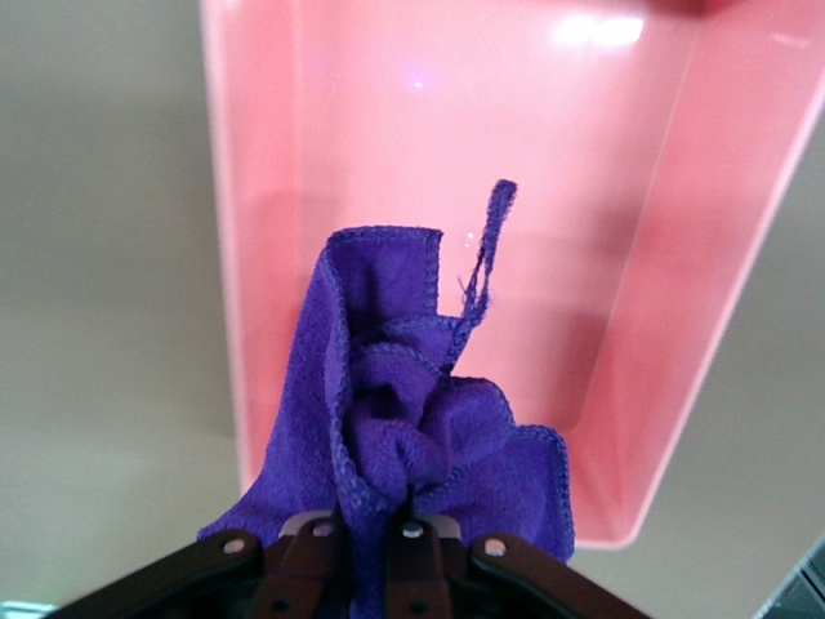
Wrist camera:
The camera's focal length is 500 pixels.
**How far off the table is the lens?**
about 0.322m

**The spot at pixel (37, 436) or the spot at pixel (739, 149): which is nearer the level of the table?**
the spot at pixel (37, 436)

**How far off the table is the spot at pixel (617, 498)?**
about 0.077m

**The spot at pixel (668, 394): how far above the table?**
about 0.081m

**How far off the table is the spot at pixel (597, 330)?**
about 0.000m

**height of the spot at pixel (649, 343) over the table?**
about 0.048m

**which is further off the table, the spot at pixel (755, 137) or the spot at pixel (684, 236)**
the spot at pixel (755, 137)

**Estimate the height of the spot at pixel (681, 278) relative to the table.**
about 0.056m

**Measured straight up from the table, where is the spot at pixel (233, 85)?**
about 0.093m

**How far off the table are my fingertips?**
about 0.202m

